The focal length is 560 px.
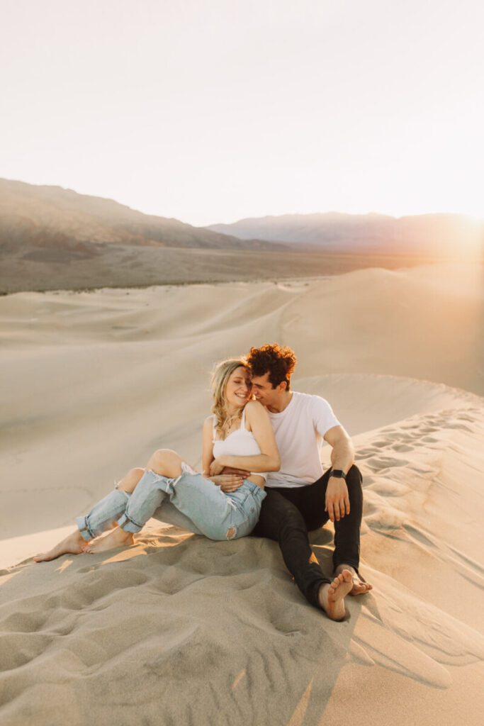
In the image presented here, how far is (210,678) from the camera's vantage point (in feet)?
6.66

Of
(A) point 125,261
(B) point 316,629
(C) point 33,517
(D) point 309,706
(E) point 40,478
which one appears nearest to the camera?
(D) point 309,706

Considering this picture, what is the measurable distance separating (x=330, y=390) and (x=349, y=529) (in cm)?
789

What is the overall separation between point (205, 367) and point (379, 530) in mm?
10655

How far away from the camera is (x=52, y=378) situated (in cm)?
1267

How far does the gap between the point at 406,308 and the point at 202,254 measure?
5814 cm

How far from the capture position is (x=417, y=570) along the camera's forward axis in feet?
10.8

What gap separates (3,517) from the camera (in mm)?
7027

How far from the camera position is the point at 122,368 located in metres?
13.9

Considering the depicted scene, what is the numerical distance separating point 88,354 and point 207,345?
3.48m

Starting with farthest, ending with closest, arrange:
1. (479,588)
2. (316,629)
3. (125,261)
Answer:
(125,261) → (479,588) → (316,629)

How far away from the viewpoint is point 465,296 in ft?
61.8

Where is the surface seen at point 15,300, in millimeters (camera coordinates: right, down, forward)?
(-10624, -2938, 26219)

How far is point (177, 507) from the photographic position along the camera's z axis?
3.27 metres

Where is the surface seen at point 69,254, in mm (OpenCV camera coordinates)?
(-19561, -12306, 63312)

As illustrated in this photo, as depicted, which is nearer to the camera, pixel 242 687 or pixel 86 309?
pixel 242 687

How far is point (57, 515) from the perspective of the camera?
22.7 ft

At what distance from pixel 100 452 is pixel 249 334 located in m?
8.71

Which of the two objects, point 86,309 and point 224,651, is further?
point 86,309

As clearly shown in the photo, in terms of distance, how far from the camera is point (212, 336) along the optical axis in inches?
713

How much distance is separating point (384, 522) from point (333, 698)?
1907 millimetres

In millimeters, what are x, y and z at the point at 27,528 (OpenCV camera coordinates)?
(-2468, 1908, 6453)

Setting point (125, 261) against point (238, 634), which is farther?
point (125, 261)
